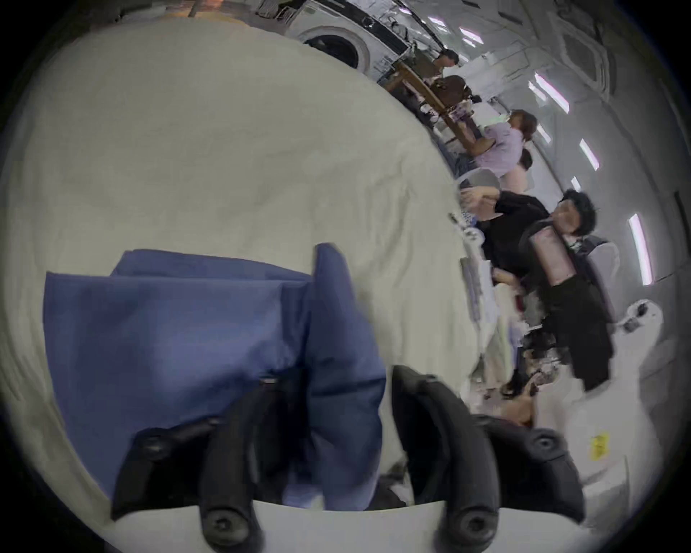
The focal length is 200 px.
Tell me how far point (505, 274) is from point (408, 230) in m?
0.89

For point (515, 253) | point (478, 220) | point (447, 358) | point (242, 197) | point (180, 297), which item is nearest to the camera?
point (180, 297)

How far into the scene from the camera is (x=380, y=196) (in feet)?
0.90

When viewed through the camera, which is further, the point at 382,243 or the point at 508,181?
the point at 508,181

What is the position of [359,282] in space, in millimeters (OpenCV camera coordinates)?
(14, 6, 204)

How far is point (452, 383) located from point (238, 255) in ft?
1.21

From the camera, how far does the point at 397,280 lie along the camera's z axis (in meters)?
0.25

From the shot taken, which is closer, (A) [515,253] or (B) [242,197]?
(B) [242,197]

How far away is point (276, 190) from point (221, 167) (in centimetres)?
5.2

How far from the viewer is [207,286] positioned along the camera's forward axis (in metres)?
0.11

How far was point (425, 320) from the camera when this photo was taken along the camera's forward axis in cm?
27.6

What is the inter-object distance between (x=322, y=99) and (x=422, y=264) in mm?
330

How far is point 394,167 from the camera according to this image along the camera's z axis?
34.3 cm

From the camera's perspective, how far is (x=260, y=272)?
5.33 inches

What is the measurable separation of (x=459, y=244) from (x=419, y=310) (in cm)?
33.2

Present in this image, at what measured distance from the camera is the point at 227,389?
9.5 cm

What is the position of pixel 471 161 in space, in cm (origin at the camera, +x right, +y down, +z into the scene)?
(83.1, -76.8, 105.1)

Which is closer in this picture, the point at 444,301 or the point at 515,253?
the point at 444,301

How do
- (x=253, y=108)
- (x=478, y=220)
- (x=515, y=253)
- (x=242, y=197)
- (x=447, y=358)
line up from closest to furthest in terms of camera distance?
(x=242, y=197), (x=253, y=108), (x=447, y=358), (x=515, y=253), (x=478, y=220)

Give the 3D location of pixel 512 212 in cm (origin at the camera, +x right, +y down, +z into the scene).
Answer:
(87.6, -34.3, 81.4)

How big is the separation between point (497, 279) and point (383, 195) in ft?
3.01

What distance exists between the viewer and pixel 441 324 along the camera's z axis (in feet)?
1.01

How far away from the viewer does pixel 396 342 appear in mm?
221
